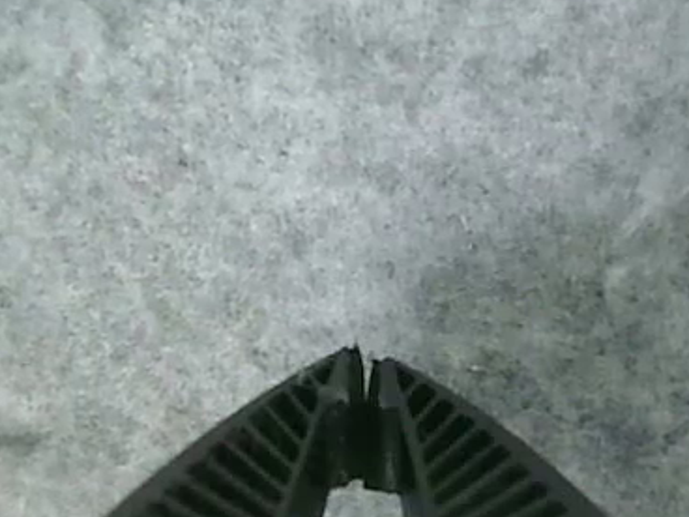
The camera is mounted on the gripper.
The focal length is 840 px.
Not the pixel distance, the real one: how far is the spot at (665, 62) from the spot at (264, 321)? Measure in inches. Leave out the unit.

3

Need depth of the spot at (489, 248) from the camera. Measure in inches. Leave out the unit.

6

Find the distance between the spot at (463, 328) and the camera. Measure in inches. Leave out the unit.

6

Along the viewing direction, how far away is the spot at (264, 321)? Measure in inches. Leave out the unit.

6

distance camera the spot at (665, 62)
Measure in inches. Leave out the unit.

6

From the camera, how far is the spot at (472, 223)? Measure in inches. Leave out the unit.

6

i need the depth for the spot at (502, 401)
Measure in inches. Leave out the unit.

6

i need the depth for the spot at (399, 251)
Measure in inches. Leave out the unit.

6

